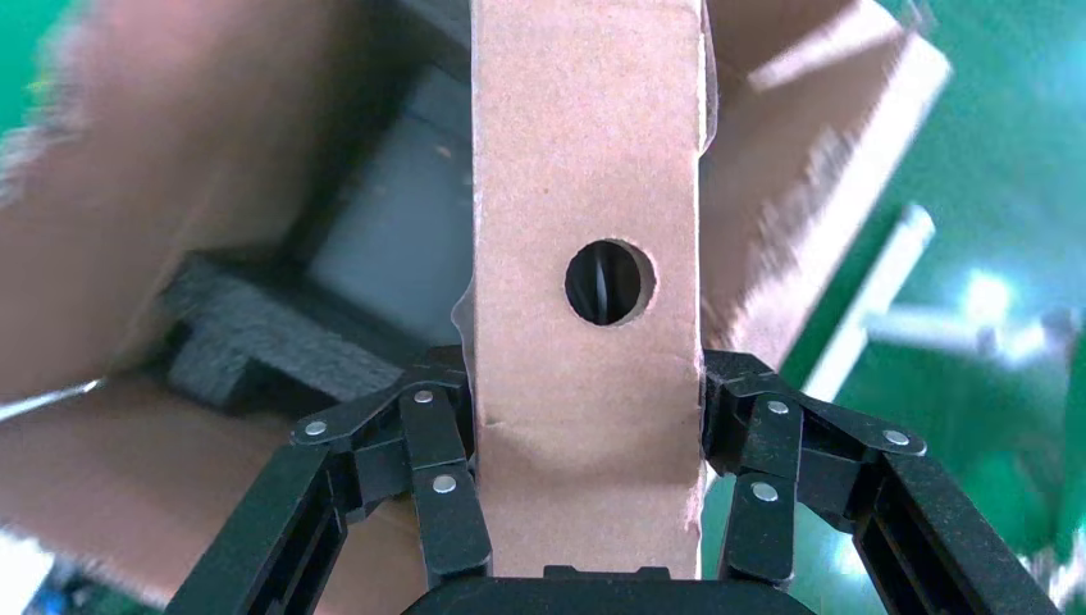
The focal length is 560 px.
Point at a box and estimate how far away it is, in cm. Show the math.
Position in the image: (591, 192)
Opposite edges: (473, 285), (698, 289)
Span in the image = sqrt((698 - 473)^2 + (289 - 285)^2) = 225 px
Actual span ≈ 4.9 cm
Depth = focal length * actual span / span in the image = 560 * 4.9 / 225 = 12.2 cm
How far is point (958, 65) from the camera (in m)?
0.525
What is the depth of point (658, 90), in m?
0.119
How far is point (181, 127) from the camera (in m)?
0.303
